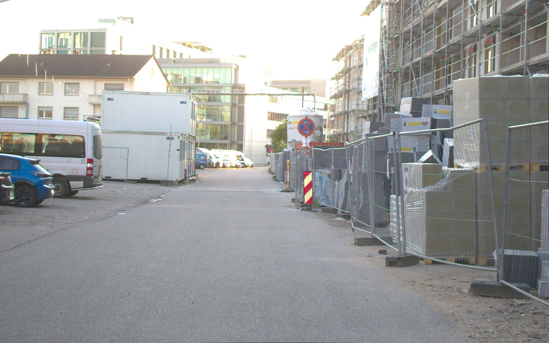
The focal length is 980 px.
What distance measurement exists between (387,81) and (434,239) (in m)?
50.9

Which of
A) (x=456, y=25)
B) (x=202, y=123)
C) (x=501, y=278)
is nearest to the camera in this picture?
(x=501, y=278)

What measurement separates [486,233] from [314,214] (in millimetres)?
12733

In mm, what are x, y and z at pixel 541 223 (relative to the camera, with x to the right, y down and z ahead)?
(4083, 845, 14907)

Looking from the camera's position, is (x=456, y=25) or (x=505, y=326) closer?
(x=505, y=326)

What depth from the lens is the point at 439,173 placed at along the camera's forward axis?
49.2 feet

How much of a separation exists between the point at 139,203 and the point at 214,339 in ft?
77.0

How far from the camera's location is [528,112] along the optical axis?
14.8m

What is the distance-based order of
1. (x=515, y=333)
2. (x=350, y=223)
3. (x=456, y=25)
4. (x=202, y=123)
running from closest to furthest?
(x=515, y=333), (x=350, y=223), (x=456, y=25), (x=202, y=123)

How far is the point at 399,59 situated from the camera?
58109mm

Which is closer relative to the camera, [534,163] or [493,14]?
[534,163]

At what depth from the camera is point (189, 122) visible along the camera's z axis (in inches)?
2610

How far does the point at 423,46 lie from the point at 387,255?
43.0 meters

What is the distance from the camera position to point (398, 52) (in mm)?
58025

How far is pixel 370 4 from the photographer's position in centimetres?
7657

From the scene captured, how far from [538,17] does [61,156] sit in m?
17.1

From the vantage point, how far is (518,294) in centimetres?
1124

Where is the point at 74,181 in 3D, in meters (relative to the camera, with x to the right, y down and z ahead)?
(-6.67, 0.47, 33.03)

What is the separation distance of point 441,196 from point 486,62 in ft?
92.7

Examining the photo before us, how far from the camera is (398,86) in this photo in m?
58.0

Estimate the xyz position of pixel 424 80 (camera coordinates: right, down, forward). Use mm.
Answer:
(8520, -4910, 55076)

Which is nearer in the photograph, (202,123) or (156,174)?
(156,174)

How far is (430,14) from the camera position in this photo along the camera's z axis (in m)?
55.3
